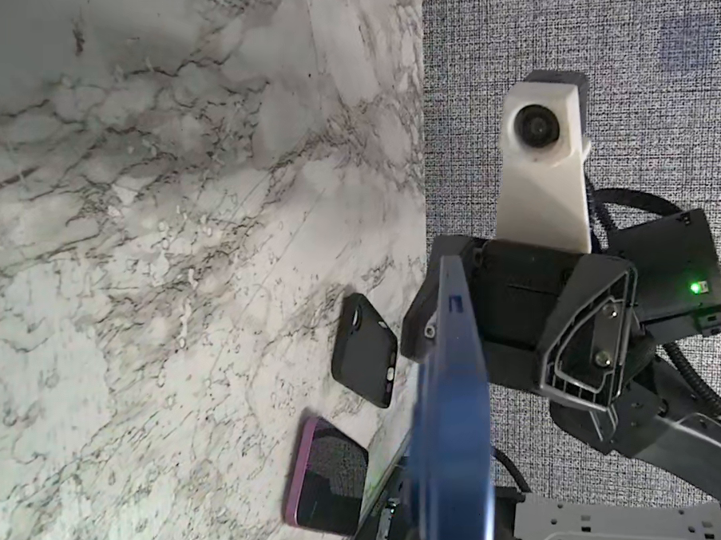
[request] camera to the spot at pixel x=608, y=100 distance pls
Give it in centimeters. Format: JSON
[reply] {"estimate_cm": 69.1}
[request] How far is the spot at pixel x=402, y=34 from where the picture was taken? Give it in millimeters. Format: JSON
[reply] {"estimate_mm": 612}
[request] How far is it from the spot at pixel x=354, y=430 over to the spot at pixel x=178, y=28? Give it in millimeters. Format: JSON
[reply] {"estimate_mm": 348}
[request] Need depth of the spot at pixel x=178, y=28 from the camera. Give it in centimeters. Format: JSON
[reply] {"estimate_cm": 27.6}
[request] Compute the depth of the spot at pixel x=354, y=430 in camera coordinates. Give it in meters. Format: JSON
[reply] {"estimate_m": 0.504}
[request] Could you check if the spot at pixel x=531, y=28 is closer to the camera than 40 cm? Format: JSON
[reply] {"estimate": false}
